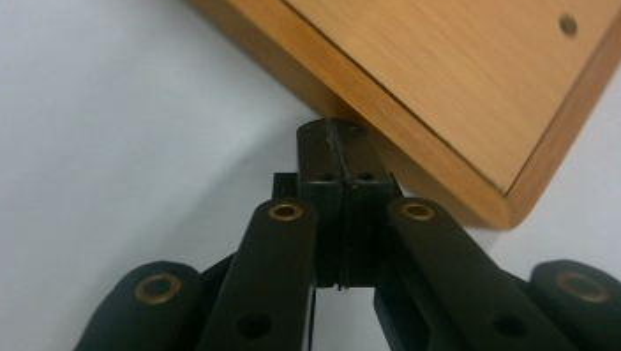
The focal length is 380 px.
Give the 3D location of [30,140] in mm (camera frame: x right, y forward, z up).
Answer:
(-87, 116, 11)

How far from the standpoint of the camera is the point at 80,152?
0.392 feet

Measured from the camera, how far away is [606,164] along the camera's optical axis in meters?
0.164

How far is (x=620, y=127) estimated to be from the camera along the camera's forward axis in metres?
0.167

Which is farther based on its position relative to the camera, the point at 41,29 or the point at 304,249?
the point at 41,29

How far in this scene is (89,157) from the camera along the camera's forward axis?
120mm

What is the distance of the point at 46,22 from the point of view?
12.0 cm

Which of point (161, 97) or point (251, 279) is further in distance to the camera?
point (161, 97)

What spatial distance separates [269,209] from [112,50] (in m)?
0.087

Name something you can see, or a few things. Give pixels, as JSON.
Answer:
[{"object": "wooden board", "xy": [448, 55]}]

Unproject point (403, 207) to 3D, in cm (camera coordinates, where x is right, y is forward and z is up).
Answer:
(2.0, 8.1, -0.7)

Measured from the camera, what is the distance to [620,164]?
16.6 centimetres

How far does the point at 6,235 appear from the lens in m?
0.113

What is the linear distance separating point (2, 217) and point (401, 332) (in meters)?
0.118

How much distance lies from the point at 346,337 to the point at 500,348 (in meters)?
0.095

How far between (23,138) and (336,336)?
4.75 inches

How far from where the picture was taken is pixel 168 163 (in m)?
0.126

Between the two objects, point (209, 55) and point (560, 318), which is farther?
point (209, 55)
